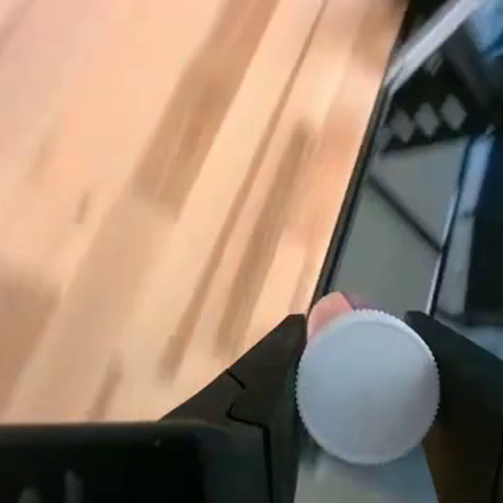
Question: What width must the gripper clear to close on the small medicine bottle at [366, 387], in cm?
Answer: approx. 2.5 cm

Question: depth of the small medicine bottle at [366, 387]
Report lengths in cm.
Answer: approx. 7.8 cm

